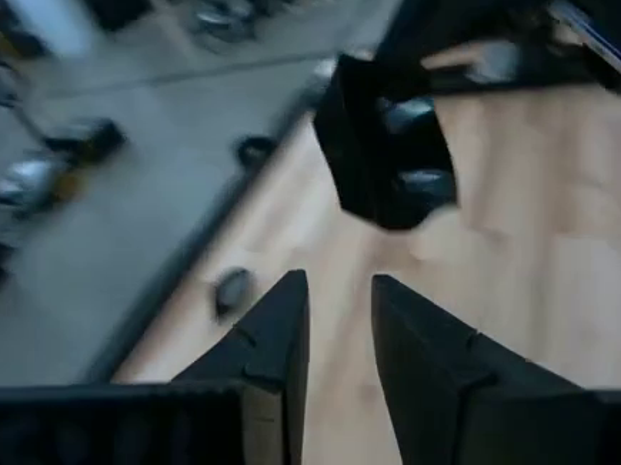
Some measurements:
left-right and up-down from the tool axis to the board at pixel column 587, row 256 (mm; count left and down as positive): -248, 124
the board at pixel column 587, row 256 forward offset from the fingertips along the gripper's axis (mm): 282
